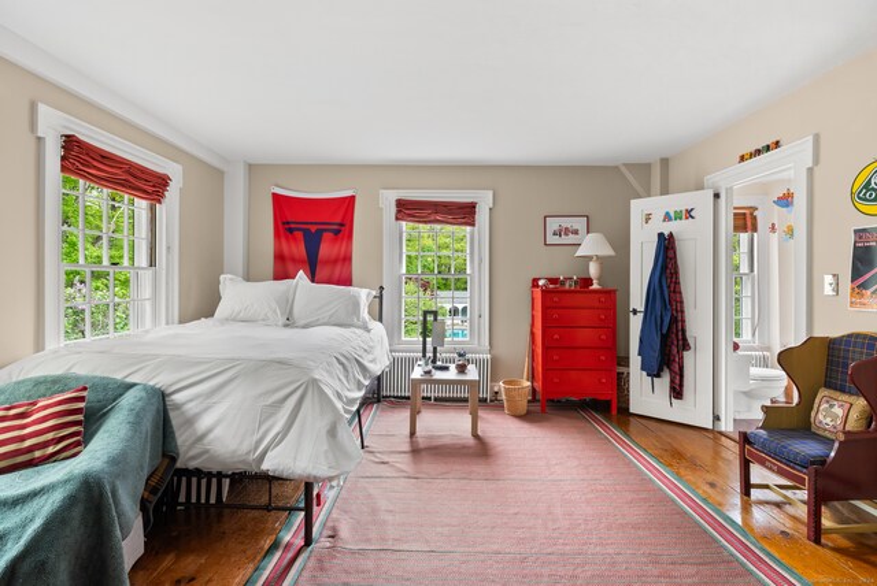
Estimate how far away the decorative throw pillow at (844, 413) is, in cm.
237.7
